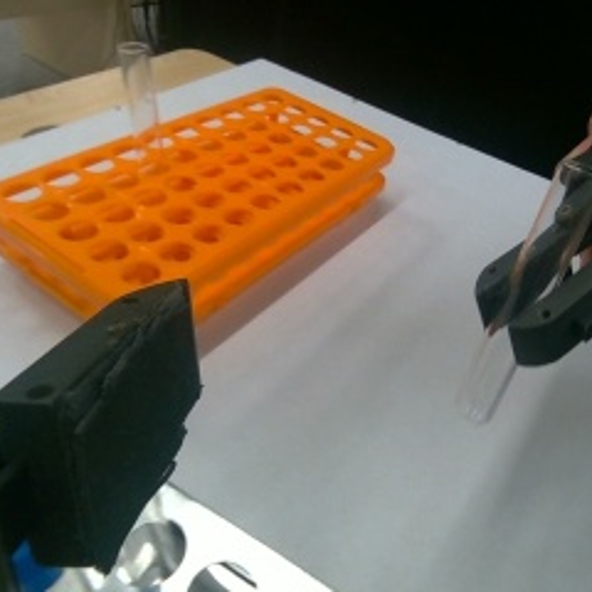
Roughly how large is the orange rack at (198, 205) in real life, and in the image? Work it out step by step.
Actual size ≈ 24.5 cm
Opposite edges: (28, 274), (392, 148)
Size in the image = √((392 − 28)² + (274 − 148)²) = 385 px
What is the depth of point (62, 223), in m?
0.270
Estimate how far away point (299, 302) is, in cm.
33.0
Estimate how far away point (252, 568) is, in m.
0.214
